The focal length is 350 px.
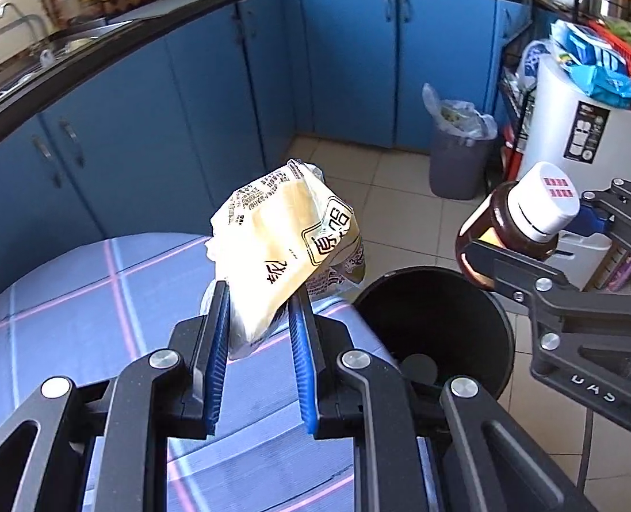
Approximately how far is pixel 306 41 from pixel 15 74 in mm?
1080

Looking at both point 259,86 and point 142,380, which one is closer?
point 142,380

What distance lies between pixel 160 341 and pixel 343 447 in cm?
20.4

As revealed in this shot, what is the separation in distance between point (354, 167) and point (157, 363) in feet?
4.86

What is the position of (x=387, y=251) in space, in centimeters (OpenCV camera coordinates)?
(24.5, -1.0, 118.6)

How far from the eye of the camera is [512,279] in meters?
0.14

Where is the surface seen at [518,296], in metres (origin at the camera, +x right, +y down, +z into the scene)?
(0.088, 0.020, 0.135)

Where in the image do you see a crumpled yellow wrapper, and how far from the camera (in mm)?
(286, 246), 114 mm

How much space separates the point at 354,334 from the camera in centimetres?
33.2

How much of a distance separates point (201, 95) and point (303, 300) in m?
0.93

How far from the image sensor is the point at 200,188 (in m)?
0.98

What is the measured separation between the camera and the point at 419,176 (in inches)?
56.45

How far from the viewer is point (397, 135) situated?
1.46m

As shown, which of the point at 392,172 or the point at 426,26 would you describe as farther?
the point at 392,172

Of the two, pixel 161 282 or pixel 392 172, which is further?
pixel 392 172

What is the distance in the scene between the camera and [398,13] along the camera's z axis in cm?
104.4

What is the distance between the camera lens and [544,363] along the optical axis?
4.16 inches

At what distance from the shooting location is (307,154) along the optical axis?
1551mm
